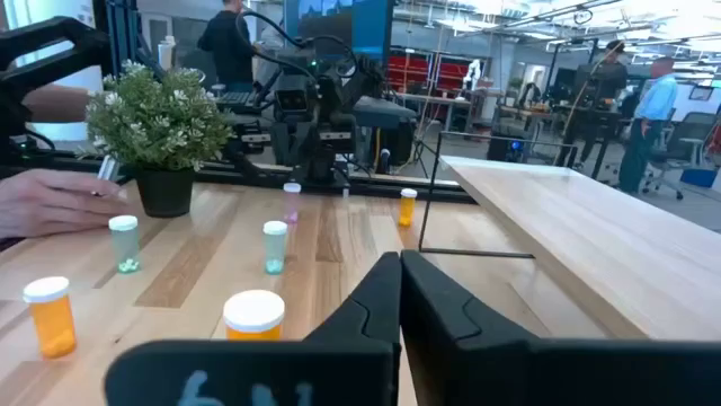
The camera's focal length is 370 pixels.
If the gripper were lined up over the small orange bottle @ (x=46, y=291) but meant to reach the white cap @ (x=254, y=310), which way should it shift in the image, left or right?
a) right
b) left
a)

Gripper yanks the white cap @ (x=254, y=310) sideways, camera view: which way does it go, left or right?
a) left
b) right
b)

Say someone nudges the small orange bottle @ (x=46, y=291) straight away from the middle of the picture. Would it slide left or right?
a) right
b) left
b)

